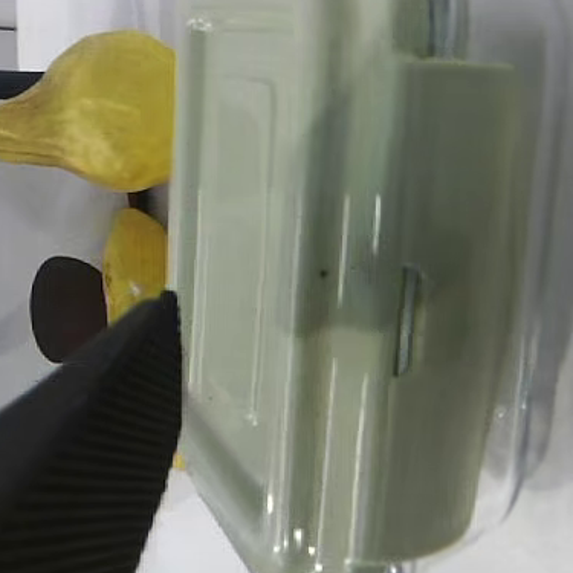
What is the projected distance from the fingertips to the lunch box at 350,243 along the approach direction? around 9 mm
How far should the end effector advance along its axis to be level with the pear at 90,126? around 208 mm
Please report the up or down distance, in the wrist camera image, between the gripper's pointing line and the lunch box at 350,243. 13 mm up
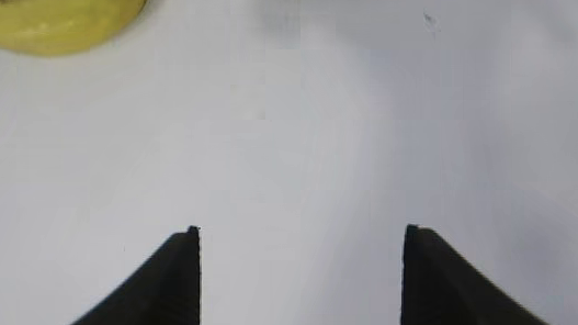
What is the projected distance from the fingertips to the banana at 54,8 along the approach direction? around 175 mm
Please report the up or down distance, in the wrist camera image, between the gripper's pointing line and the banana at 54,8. 27 mm up
